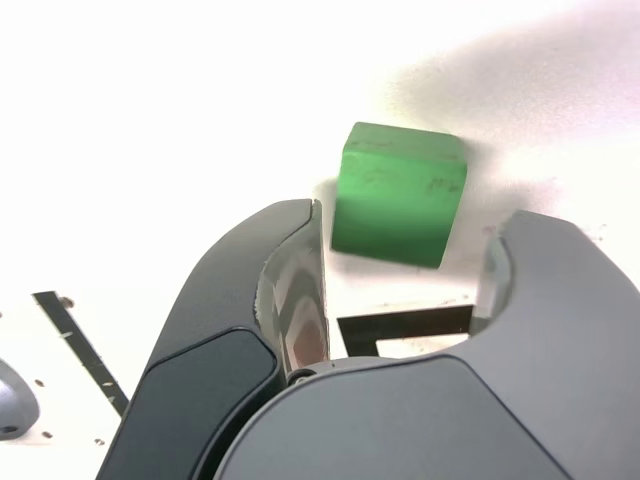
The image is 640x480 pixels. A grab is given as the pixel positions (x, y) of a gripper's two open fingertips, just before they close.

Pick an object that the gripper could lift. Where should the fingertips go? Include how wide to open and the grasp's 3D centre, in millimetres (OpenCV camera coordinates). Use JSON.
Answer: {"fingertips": [[317, 173], [473, 191]], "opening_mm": 62, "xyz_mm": [30, -23, 155]}

